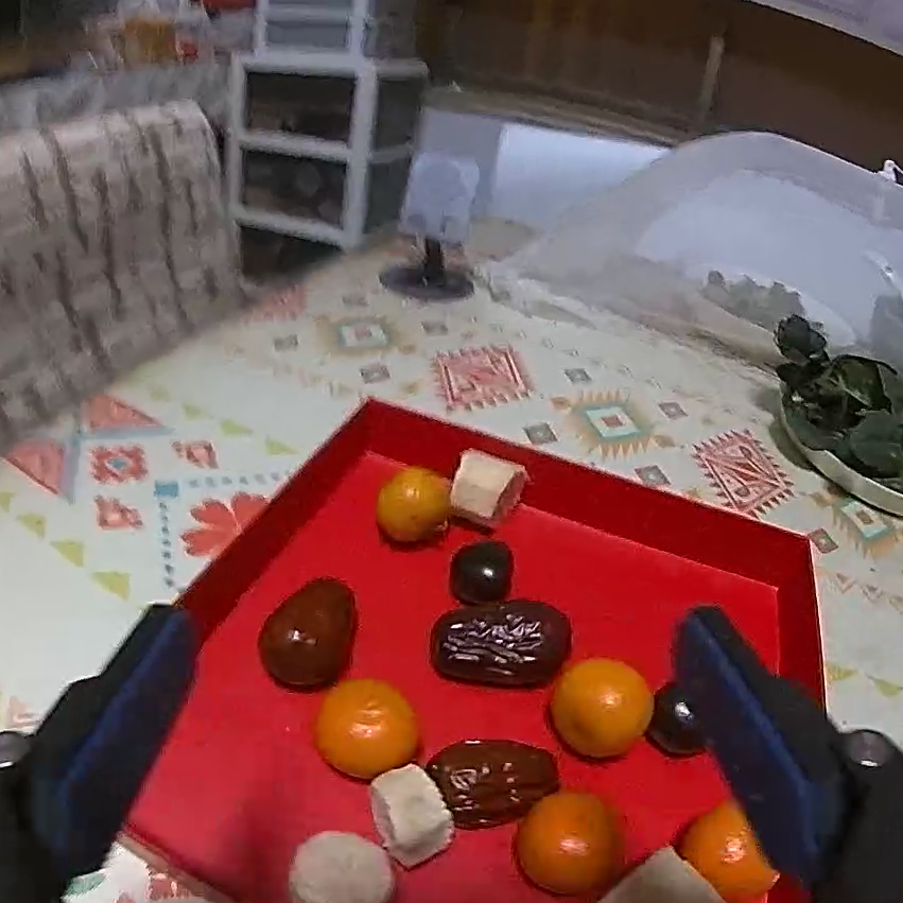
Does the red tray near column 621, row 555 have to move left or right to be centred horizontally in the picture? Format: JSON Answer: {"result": "left"}
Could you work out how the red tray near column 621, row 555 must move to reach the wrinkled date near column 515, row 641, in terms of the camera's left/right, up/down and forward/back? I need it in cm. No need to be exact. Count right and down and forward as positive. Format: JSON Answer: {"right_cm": -6, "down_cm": 2, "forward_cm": -8}
